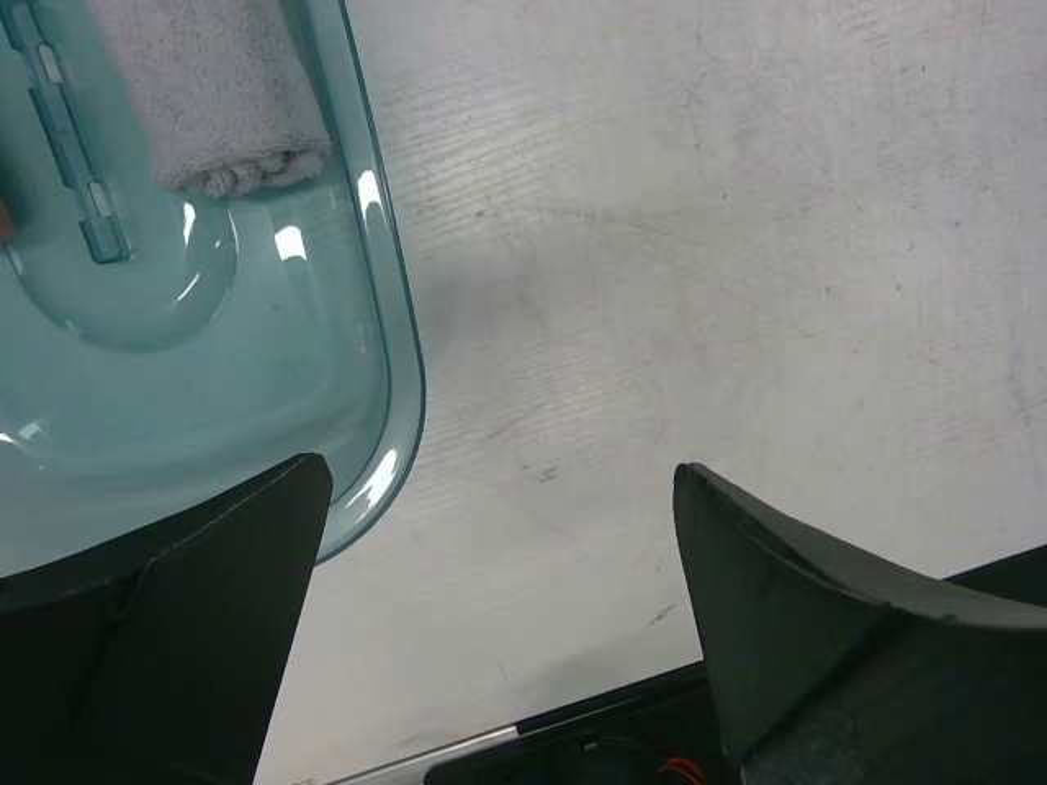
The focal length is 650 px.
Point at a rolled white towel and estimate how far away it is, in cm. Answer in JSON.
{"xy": [220, 98], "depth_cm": 22.0}
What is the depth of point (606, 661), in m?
0.355
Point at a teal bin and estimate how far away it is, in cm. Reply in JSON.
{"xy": [401, 376], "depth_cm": 22.5}
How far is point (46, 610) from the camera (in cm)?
6.4
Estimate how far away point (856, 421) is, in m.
0.332
